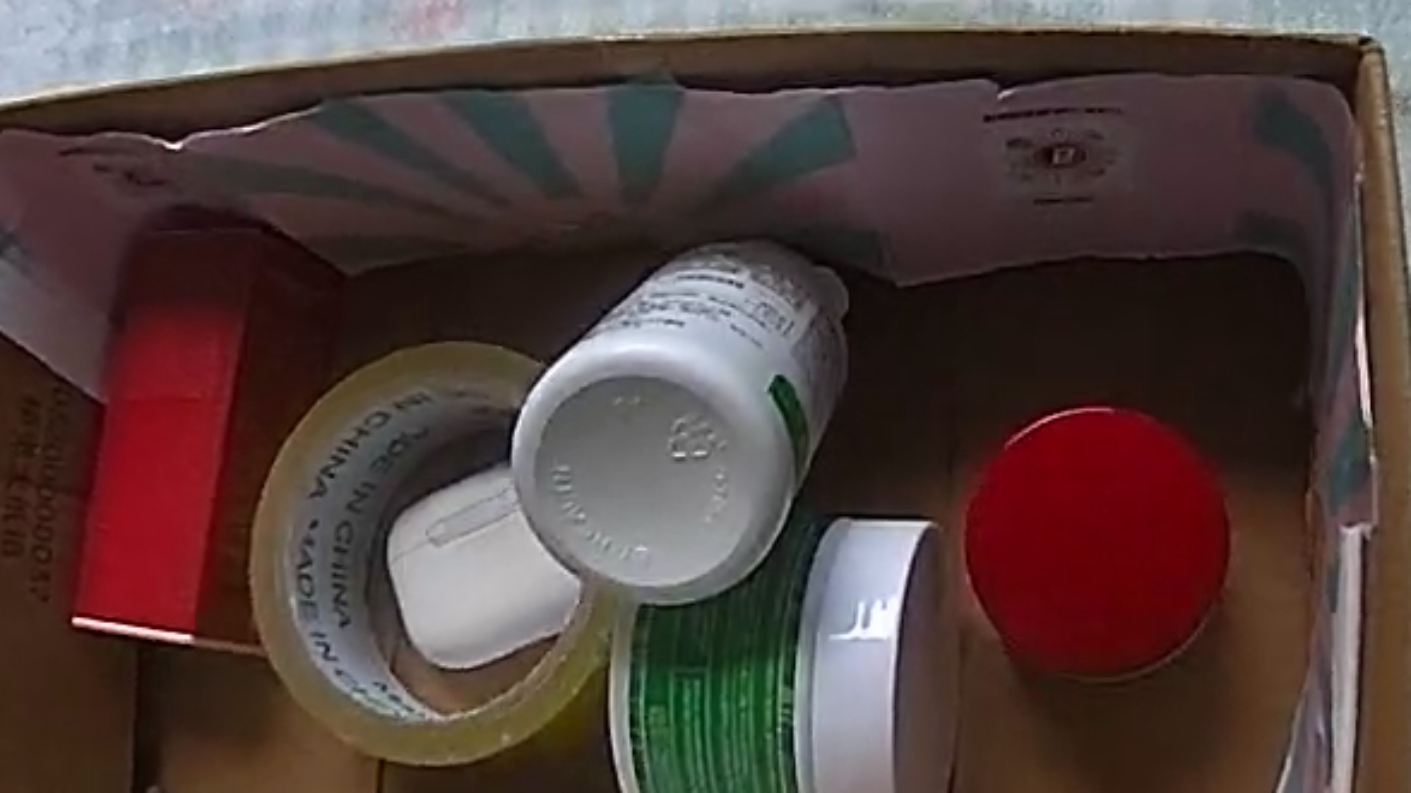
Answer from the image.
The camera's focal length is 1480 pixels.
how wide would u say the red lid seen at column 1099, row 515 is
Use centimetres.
about 5.1 centimetres
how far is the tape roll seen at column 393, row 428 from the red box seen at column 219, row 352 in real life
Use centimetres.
about 4.8 centimetres
